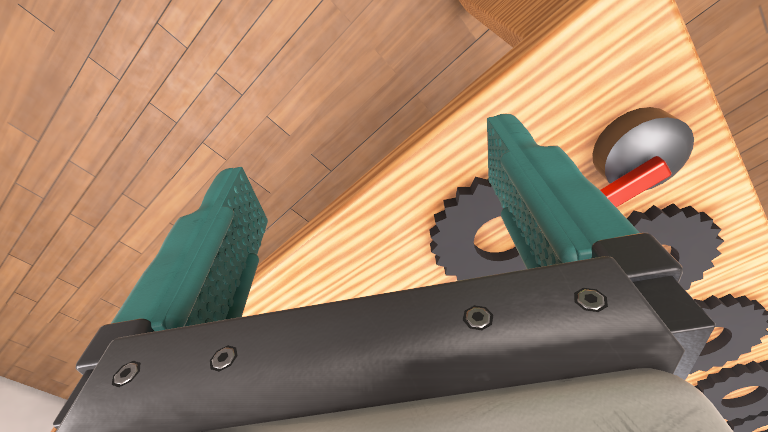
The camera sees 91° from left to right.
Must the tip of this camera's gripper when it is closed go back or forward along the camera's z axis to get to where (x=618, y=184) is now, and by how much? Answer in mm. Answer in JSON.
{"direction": "forward", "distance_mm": 248}

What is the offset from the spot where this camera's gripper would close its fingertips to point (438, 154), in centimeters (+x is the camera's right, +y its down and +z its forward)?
(6.9, -5.4, 28.5)

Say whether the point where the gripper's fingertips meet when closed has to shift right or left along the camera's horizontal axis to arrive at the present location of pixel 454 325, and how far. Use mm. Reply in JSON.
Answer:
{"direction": "right", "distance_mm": 17}

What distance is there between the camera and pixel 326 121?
1185 millimetres

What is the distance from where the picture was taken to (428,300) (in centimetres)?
6.5

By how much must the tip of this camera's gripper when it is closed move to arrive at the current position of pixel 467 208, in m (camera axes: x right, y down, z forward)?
(0.108, 0.008, 0.308)

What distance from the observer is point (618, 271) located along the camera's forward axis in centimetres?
6.3

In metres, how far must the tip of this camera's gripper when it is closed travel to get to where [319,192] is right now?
1.209

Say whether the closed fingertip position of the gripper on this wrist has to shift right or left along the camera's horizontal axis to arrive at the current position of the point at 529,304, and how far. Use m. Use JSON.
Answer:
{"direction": "right", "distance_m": 0.030}

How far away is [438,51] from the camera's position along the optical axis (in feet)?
3.501

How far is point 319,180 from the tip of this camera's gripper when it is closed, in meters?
1.183

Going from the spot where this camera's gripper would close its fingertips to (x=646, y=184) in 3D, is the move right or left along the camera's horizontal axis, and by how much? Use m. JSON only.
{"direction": "right", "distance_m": 0.280}

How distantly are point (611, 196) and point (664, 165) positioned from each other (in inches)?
2.16

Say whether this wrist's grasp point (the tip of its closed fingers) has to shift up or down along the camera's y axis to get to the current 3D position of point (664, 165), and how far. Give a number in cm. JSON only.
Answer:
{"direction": "up", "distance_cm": 3.3}

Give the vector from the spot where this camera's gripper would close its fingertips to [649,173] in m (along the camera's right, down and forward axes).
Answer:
(0.278, -0.026, 0.234)

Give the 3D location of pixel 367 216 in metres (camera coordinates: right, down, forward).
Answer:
(-0.021, 0.001, 0.488)

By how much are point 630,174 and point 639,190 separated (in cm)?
2.0

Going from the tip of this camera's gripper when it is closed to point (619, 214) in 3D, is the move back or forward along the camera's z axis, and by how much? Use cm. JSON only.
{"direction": "back", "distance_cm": 6.6}

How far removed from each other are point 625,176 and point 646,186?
0.073 feet

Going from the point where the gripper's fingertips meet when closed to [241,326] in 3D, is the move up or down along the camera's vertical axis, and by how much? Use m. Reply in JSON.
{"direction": "down", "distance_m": 0.038}
